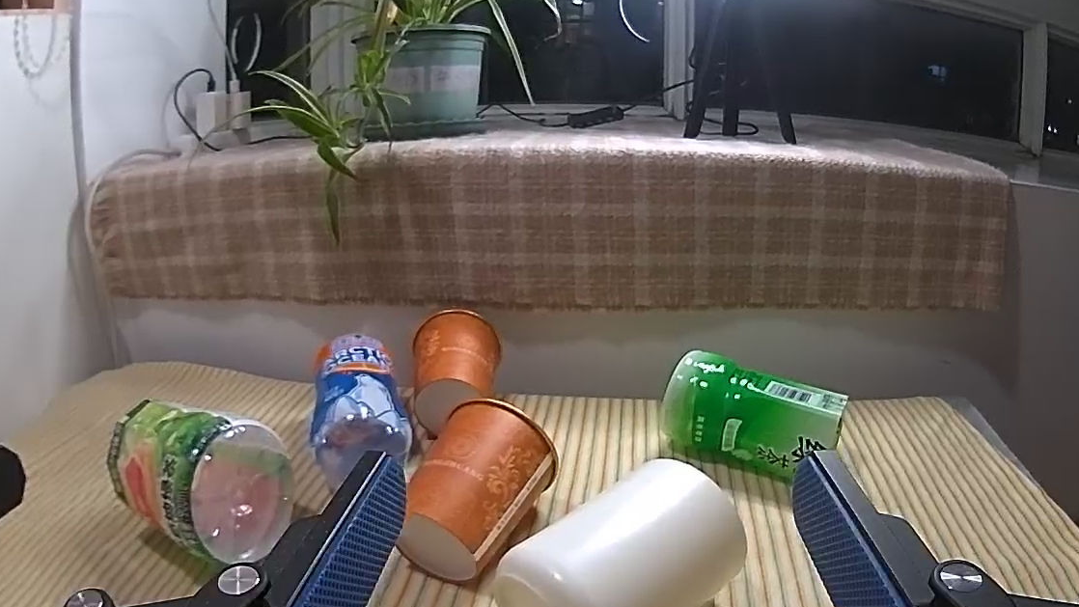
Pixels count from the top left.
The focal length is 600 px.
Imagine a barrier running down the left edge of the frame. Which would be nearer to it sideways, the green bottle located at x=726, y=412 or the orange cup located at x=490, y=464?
The orange cup.
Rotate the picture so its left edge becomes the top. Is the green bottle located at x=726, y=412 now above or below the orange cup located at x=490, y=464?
Below.
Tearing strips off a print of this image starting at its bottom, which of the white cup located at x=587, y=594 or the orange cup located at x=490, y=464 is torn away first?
The white cup.
